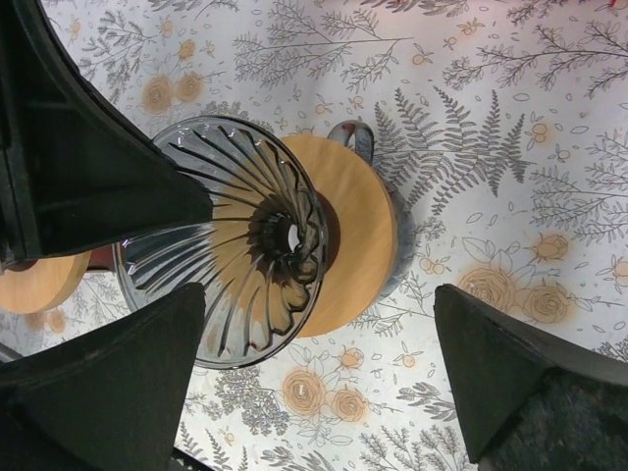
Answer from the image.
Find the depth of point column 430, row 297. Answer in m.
0.323m or so.
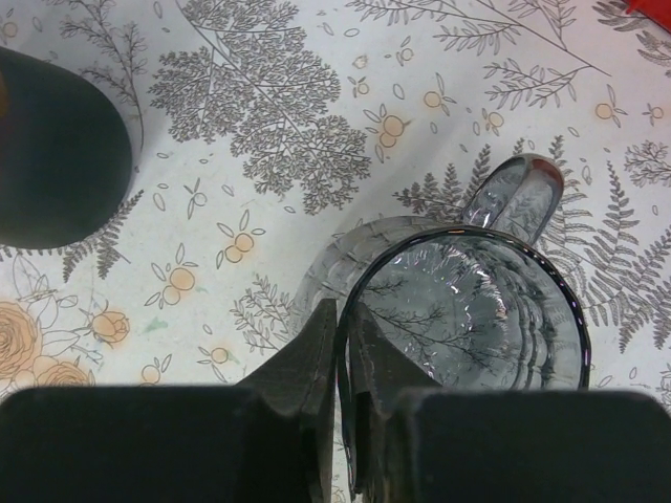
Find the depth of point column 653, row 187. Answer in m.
0.226m or so.
